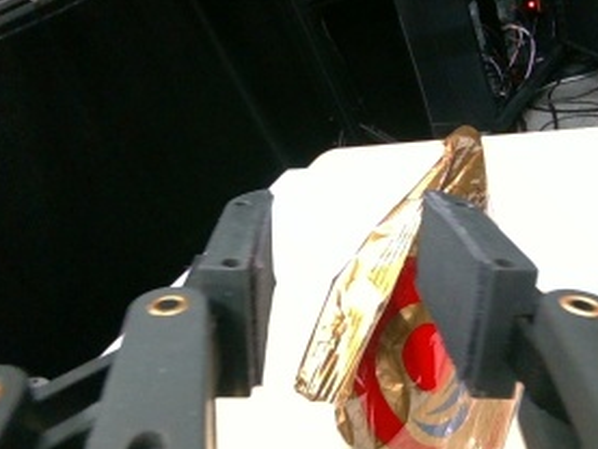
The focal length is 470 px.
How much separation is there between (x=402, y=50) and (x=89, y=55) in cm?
85.0

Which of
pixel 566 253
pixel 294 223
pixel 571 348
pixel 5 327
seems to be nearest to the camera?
pixel 571 348

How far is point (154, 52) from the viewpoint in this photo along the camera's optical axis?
1204 millimetres

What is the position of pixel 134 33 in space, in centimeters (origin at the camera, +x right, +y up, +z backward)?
(-41.1, 48.0, -116.6)

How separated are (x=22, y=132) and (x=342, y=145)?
93.2 cm

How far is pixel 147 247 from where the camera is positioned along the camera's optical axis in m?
1.235

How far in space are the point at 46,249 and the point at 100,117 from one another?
334 millimetres

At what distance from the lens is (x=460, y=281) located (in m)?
0.084

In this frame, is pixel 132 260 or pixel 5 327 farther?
pixel 132 260

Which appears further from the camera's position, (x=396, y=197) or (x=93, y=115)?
(x=93, y=115)

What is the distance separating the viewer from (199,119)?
130.7 cm

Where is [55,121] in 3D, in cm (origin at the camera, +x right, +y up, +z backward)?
(-55.5, 23.4, -106.6)

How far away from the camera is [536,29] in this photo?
1.774 metres

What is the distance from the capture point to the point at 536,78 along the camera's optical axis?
1728mm

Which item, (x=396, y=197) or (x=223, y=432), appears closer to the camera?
(x=223, y=432)

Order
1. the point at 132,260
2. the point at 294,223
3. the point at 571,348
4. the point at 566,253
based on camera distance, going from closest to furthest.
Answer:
the point at 571,348 < the point at 566,253 < the point at 294,223 < the point at 132,260

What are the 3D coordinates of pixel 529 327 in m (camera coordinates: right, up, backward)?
(0.037, -0.017, -0.075)

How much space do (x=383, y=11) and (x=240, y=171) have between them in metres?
0.621

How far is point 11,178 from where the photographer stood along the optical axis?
40.23 inches

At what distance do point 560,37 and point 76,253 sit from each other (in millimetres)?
1847

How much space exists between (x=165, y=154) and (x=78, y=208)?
259 mm

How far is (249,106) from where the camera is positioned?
1.398 m

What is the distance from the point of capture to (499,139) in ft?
1.574
